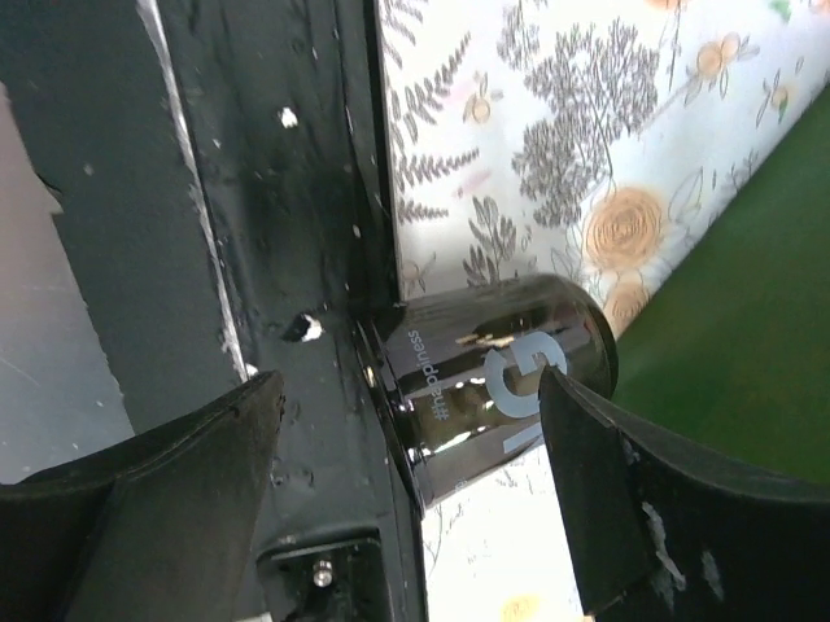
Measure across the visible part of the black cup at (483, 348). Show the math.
Physical size ≈ 6.3 cm
Opposite edges: (459, 290), (525, 449)
Size in the image = sqrt((525 - 459)^2 + (449 - 290)^2) = 172 px
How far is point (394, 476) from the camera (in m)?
0.28
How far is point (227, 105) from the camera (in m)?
0.19
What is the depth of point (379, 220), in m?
0.22
